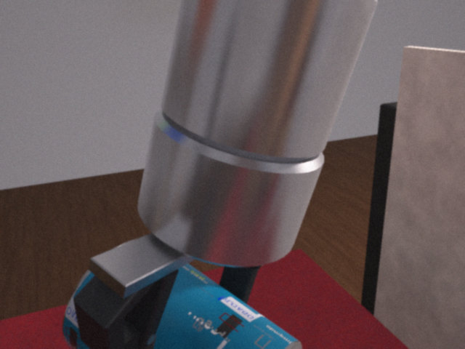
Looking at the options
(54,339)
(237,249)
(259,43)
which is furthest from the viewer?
(54,339)

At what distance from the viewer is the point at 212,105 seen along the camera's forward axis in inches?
5.87

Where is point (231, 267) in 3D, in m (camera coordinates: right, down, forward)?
(-0.001, 0.054, 0.253)

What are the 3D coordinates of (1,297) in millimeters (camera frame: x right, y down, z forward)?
(-1167, 617, 2225)

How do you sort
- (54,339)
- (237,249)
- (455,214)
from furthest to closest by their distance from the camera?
(455,214)
(54,339)
(237,249)

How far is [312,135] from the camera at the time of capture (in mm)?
159

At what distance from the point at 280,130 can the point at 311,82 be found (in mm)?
19

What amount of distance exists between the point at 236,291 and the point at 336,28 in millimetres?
164

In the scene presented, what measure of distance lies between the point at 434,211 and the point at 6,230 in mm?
2774

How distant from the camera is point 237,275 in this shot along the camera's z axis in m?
0.25

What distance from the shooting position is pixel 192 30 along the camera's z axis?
14.9 centimetres

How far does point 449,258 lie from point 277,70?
873 millimetres

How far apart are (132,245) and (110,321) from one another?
30 mm

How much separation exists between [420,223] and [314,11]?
2.962 ft

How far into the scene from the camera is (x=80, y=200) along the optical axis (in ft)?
10.96

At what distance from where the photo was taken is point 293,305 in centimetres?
78.3

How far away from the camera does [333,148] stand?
4.40 metres

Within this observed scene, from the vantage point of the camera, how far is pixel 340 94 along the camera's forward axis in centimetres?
16.1

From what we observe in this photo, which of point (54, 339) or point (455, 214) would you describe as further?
point (455, 214)

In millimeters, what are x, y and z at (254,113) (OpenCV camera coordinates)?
(7, -20, 147)

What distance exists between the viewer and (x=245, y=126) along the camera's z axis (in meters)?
0.15

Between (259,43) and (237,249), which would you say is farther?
(237,249)
